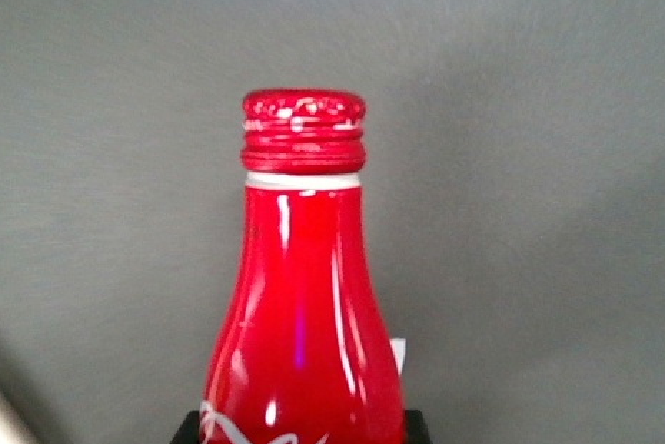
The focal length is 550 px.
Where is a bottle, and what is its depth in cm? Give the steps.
Position in the image: (302, 404)
Edge pixels: (218, 340), (388, 340)
Span in pixels = 388 − 218 = 170 px
True span ≈ 4.0 cm
Depth = focal length × true span / span in pixels = 550 × 4.0 / 170 = 12.9 cm
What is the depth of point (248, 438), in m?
0.121
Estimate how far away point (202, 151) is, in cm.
19.0
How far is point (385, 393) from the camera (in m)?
0.127
